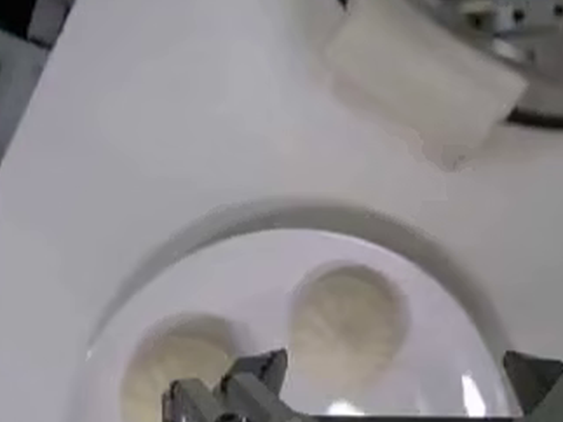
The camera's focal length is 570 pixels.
Along the viewing direction, how far away is pixel (328, 267) in mm? A rough figure will do. Number only.
407
Find the distance between pixel (419, 65) and the camera. Answer in mm. A rough figure will do. Number only.
241
From the camera, how far is pixel (403, 203) in mm? A rough figure will do. Number only.
429
How far do you reckon pixel (419, 65) is from pixel (232, 110) in mm? A rough figure will do. Number only.
218
Could you estimate how far pixel (72, 201) is from the camera in mm? A rough figure will do. Number only.
433
Give the depth of pixel (506, 206) relative to the camera. Answer in mm. A rough figure will do. Number only.
428
what depth is pixel (246, 105) at
Answer in mm. A rough figure will do. Number only.
438
